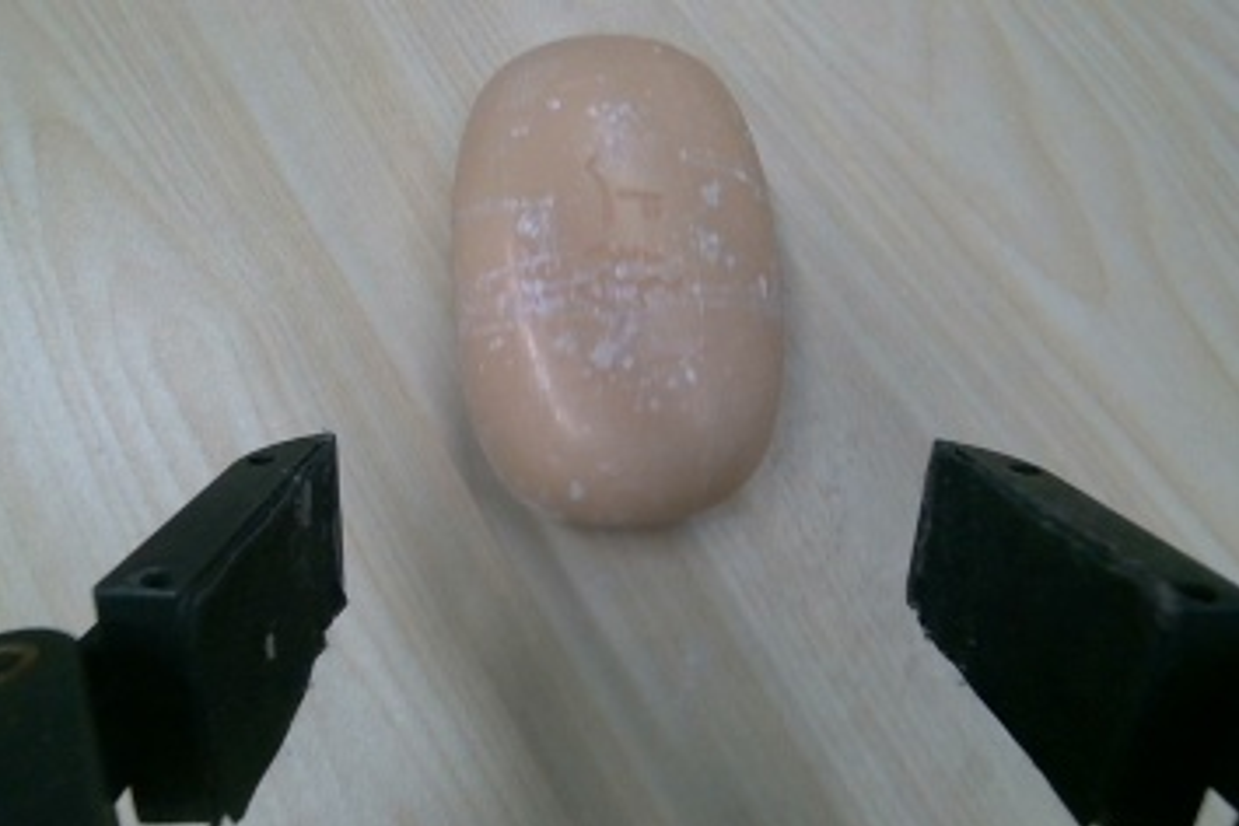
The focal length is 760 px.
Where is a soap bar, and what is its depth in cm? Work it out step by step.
Pixel: (617, 271)
Opposite edges: (456, 281), (782, 281)
Span in pixels = 782 - 456 = 326 px
True span: about 5.6 cm
Depth = focal length * true span / span in pixels = 760 * 5.6 / 326 = 13.1 cm
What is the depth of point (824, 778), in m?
0.14
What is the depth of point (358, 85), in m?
0.16
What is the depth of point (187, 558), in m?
0.07
